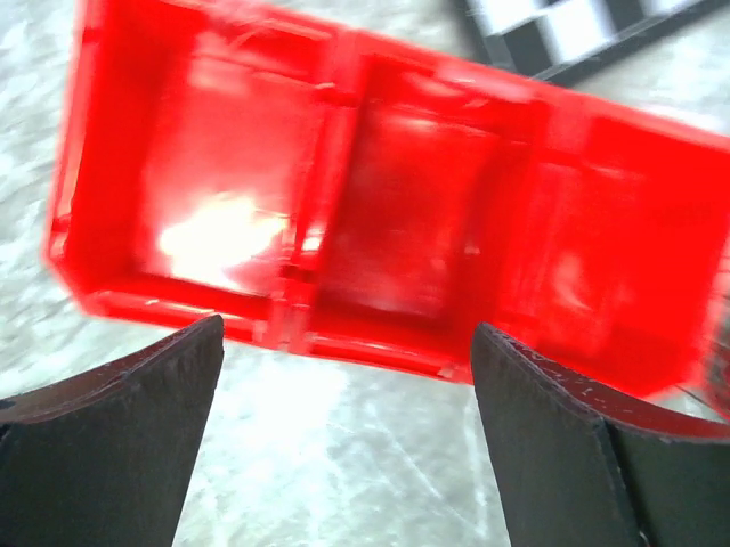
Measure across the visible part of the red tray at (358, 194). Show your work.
True size ≈ 35.4 cm
Edge pixels: (62, 137), (719, 264)
Apparent size = sqrt((719 - 62)^2 + (264 - 137)^2) = 669 px
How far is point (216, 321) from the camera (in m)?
0.145
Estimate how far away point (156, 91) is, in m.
0.273
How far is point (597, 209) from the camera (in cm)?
32.1
